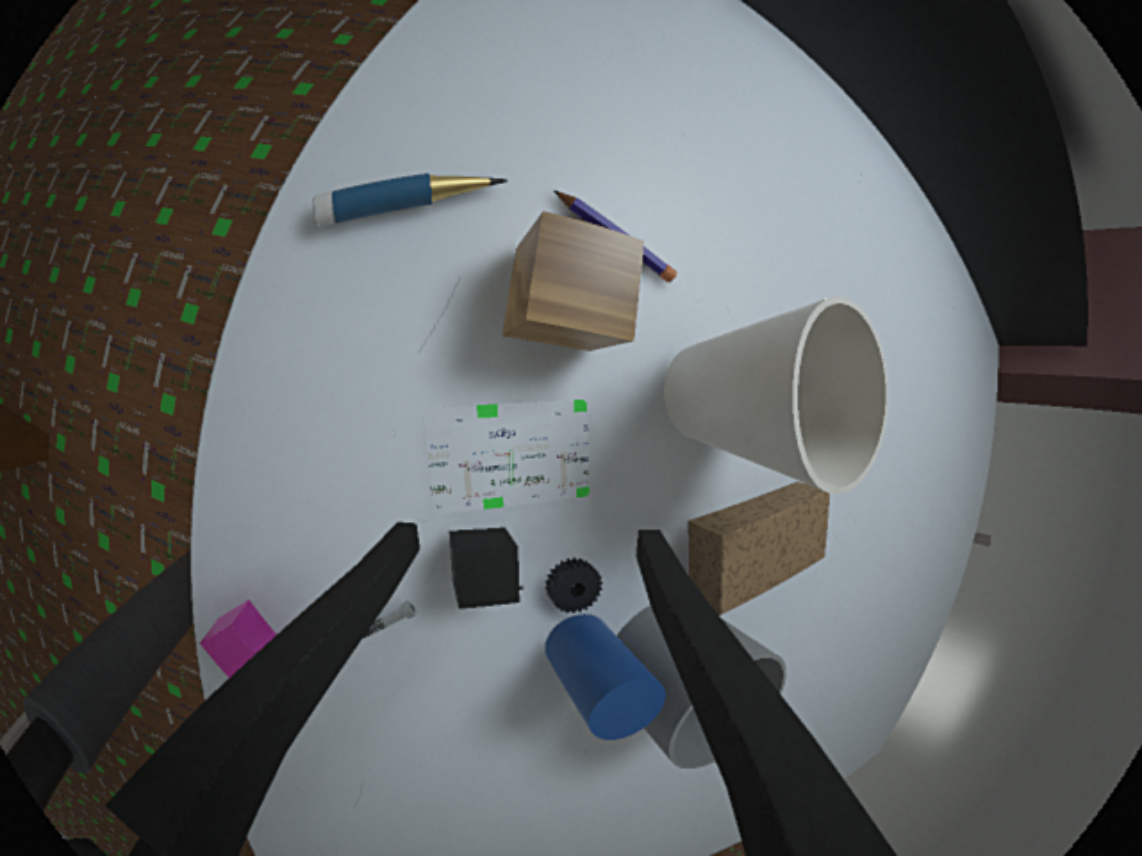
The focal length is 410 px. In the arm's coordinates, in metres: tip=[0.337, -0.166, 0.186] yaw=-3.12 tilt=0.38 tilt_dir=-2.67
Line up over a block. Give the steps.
Block: pixel (484, 567)
Going straight down, the gripper lands at: (478, 476)
Error right in the image ≈ -0.003 m
Error up in the image ≈ -0.038 m
Image right, in the arm's axes = (cos(yaw), sin(yaw)) = (cos(-3.12), sin(-3.12)) = (-1.000, -0.022)
Image up, in the arm's axes = (-sin(yaw), cos(yaw)) = (0.022, -1.000)
Move = error right · image right + error up · image up = -0.003 · (-1.000, -0.022) + (-0.038) · (0.022, -1.000) = (0.002, 0.038) m
Goal = tip + move = (0.337, -0.166) + (0.002, 0.038) = (0.339, -0.128) m
Distance to move = √(0.002² + 0.038²) = 0.038 m
Lined up before moving (within 0.02 m)? 0.038 ≥ 0.02, so no
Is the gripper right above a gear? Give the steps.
Gear: pixel (580, 591)
Going straight down, the gripper lands at: (478, 476)
Error right in the image ≈ 0.055 m
Error up in the image ≈ -0.069 m
Image right, in the arm's axes = (cos(yaw), sin(yaw)) = (cos(-3.12), sin(-3.12)) = (-1.000, -0.022)
Image up, in the arm's axes = (-sin(yaw), cos(yaw)) = (0.022, -1.000)
Move = error right · image right + error up · image up = 0.055 · (-1.000, -0.022) + (-0.069) · (0.022, -1.000) = (-0.057, 0.068) m
Goal = tip + move = (0.337, -0.166) + (-0.057, 0.068) = (0.280, -0.098) m
Distance to move = √((-0.057)² + 0.068²) = 0.089 m
Lined up (within 0.02 m)? 0.089 ≥ 0.02, so no
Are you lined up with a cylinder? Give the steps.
Cylinder: pixel (604, 678)
Going straight down, the gripper lands at: (478, 476)
Error right in the image ≈ 0.046 m
Error up in the image ≈ -0.093 m
Image right, in the arm's axes = (cos(yaw), sin(yaw)) = (cos(-3.12), sin(-3.12)) = (-1.000, -0.022)
Image up, in the arm's axes = (-sin(yaw), cos(yaw)) = (0.022, -1.000)
Move = error right · image right + error up · image up = 0.046 · (-1.000, -0.022) + (-0.093) · (0.022, -1.000) = (-0.048, 0.092) m
Goal = tip + move = (0.337, -0.166) + (-0.048, 0.092) = (0.289, -0.074) m
Distance to move = √((-0.048)² + 0.092²) = 0.104 m
Lined up (within 0.02 m)? 0.104 ≥ 0.02, so no
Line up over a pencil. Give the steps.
Pencil: pixel (600, 220)
Going straight down, the gripper lands at: (478, 476)
Error right in the image ≈ 0.062 m
Error up in the image ≈ 0.140 m
Image right, in the arm's axes = (cos(yaw), sin(yaw)) = (cos(-3.12), sin(-3.12)) = (-1.000, -0.022)
Image up, in the arm's axes = (-sin(yaw), cos(yaw)) = (0.022, -1.000)
Move = error right · image right + error up · image up = 0.062 · (-1.000, -0.022) + 0.140 · (0.022, -1.000) = (-0.059, -0.141) m
Goal = tip + move = (0.337, -0.166) + (-0.059, -0.141) = (0.278, -0.307) m
Distance to move = √((-0.059)² + (-0.141)²) = 0.153 m
Lined up before moving (within 0.02 m)? 0.153 ≥ 0.02, so no
